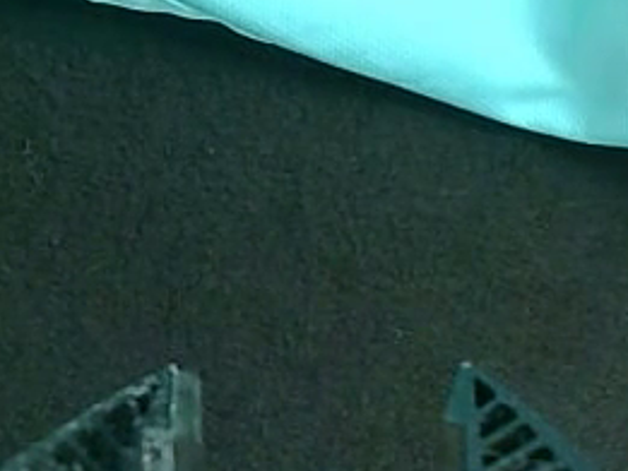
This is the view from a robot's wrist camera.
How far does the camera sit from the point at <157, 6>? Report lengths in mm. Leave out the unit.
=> 246
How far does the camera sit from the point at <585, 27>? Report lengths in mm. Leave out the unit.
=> 246
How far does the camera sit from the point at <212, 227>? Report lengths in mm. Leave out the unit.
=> 265
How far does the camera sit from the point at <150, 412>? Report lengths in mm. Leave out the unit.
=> 125
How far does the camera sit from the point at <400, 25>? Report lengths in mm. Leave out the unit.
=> 248
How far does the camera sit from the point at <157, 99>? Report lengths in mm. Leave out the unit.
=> 259
